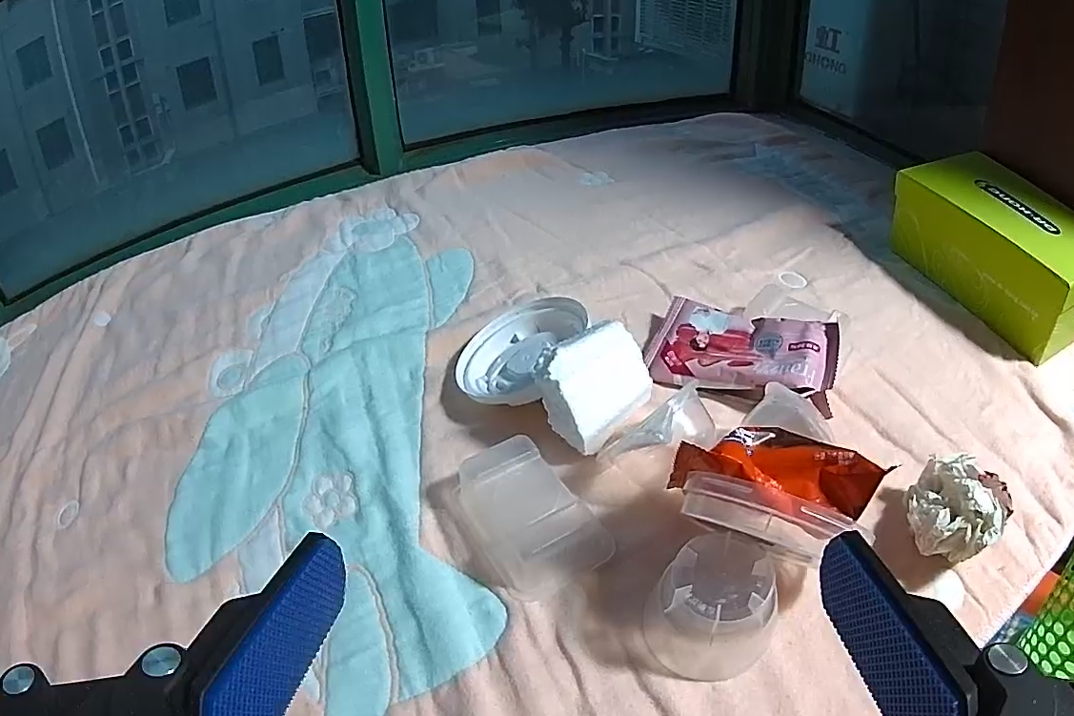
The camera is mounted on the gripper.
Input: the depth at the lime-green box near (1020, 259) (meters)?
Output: 0.367 meters
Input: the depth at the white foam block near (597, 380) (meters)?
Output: 0.322 meters
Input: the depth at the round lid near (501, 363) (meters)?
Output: 0.397 meters
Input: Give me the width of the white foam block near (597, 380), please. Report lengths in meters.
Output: 0.068 meters
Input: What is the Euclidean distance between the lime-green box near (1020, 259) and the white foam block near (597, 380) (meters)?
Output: 0.361 meters
